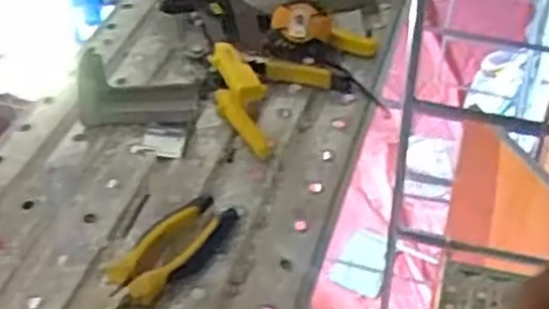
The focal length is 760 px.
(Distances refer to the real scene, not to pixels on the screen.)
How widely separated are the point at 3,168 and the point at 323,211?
0.338 meters

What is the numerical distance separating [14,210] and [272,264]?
26.3 cm

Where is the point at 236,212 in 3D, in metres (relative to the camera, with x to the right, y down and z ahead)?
(-0.038, 0.058, 0.772)

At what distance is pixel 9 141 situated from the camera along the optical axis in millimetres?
843

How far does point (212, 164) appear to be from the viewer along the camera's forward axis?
0.818m

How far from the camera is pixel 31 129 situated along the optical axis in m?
0.865

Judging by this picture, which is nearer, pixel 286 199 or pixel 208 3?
pixel 286 199

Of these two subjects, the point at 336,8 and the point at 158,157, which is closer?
the point at 158,157

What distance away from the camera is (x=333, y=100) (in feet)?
2.951

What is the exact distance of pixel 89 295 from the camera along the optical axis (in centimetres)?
68.9

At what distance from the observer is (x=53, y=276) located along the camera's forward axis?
722mm

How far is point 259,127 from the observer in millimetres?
849

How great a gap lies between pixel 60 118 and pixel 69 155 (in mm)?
64

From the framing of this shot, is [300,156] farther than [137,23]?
No

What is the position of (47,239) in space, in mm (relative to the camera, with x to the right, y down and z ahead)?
(-216, 80, 750)

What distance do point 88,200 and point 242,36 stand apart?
0.289 meters

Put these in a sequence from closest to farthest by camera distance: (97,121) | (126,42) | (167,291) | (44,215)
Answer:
1. (167,291)
2. (44,215)
3. (97,121)
4. (126,42)

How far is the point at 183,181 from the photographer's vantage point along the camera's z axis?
0.804m

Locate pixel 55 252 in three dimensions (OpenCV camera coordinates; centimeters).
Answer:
(-20.5, 9.1, 73.7)

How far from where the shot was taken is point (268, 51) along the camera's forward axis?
92.4cm

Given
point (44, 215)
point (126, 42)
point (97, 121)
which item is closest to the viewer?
point (44, 215)

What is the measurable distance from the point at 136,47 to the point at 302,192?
30.8 centimetres

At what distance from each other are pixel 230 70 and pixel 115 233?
0.744ft
